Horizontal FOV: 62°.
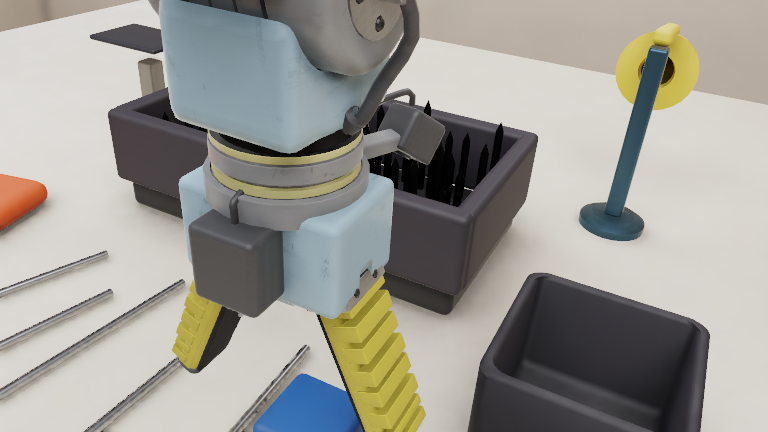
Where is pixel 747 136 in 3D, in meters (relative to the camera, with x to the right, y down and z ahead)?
(0.535, -0.117, 0.939)

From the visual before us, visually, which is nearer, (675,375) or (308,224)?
(308,224)

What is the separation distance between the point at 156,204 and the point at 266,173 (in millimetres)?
456

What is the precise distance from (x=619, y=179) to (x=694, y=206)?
146mm

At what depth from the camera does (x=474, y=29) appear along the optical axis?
61.71 inches

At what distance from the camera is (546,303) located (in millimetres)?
456

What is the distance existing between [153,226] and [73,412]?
9.41 inches

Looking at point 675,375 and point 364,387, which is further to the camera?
point 675,375

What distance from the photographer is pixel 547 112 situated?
97.6cm

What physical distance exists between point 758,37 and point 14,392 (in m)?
1.420

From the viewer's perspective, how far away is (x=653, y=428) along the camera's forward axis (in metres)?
0.440

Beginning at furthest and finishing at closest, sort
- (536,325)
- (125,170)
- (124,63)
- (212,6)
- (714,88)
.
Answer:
1. (714,88)
2. (124,63)
3. (125,170)
4. (536,325)
5. (212,6)

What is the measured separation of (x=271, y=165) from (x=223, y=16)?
0.056m

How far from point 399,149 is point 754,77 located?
1303 millimetres

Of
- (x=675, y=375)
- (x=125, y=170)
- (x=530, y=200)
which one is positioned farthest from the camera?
(x=530, y=200)

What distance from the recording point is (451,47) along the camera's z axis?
4.104 ft

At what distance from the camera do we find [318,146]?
241 mm

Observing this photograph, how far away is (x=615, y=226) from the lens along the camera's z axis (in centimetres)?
66.6

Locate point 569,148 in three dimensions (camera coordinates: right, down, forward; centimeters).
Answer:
(25.1, -9.1, 86.3)

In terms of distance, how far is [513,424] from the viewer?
369 mm

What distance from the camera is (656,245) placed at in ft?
2.173

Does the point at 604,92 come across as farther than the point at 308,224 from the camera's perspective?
Yes

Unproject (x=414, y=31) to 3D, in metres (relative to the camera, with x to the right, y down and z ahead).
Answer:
(0.010, -0.063, 0.217)
